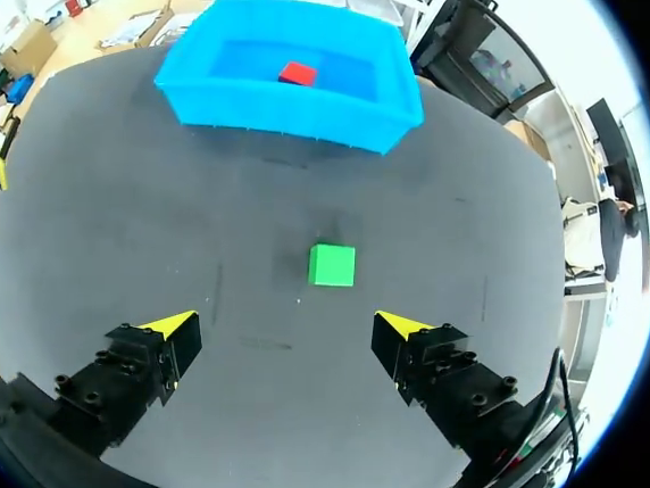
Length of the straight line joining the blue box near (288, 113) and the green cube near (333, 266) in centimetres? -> 12.9 cm
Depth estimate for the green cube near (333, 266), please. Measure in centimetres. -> 17.2 cm
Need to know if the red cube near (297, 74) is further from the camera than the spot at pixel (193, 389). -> Yes
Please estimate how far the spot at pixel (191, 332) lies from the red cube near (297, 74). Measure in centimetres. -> 22.5 cm
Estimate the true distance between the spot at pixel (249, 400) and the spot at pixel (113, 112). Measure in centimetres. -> 34.2 cm
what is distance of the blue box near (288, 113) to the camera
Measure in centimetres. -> 17.6 cm
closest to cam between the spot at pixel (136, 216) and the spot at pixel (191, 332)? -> The spot at pixel (191, 332)
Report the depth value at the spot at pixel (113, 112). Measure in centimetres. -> 16.3 cm
